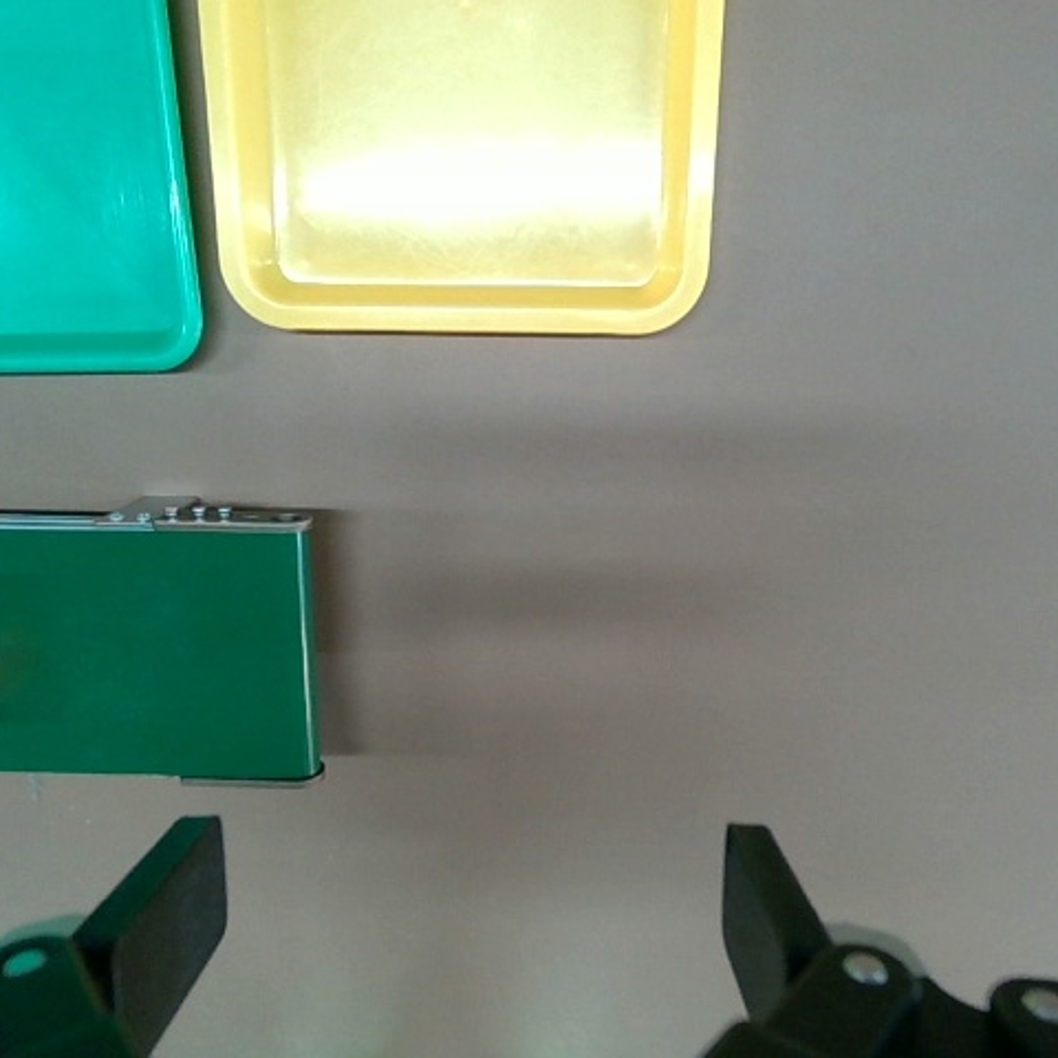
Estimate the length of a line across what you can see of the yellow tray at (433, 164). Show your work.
Actual size ≈ 26.3 cm
Opposite edges: (214, 166), (713, 166)
Size in pixels = 713 - 214 = 499 px
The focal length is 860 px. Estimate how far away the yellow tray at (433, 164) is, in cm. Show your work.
Distance = focal length * actual size / size in pixels = 860 * 26.3 / 499 = 45.3 cm
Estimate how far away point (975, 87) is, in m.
0.457
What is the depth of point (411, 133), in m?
0.466
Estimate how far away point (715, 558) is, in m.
0.529
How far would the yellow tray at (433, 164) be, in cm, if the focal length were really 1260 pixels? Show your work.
Distance = focal length * actual size / size in pixels = 1260 * 26.3 / 499 = 66.4 cm
